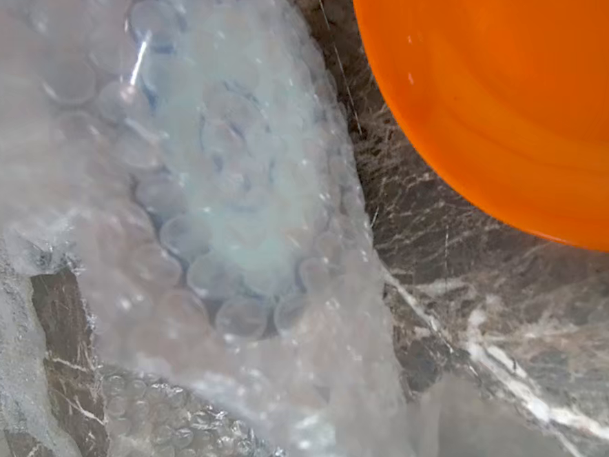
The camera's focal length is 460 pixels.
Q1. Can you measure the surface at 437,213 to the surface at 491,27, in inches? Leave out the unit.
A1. 2

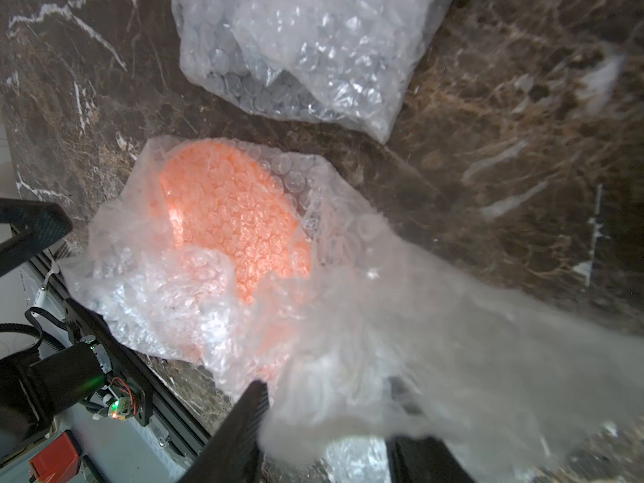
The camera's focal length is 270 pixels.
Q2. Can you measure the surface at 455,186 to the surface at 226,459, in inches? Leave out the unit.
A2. 5

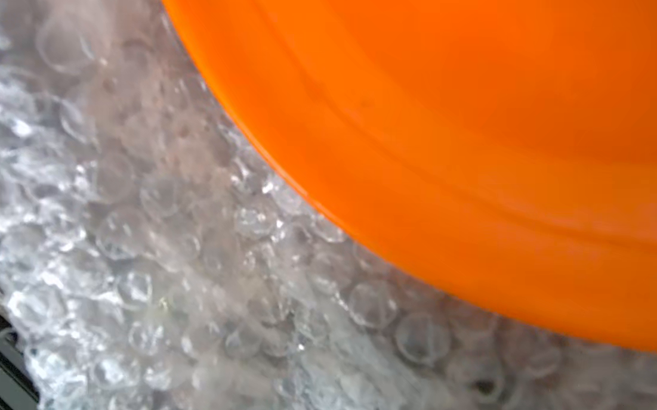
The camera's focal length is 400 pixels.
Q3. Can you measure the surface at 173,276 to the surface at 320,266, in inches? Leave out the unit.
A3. 2

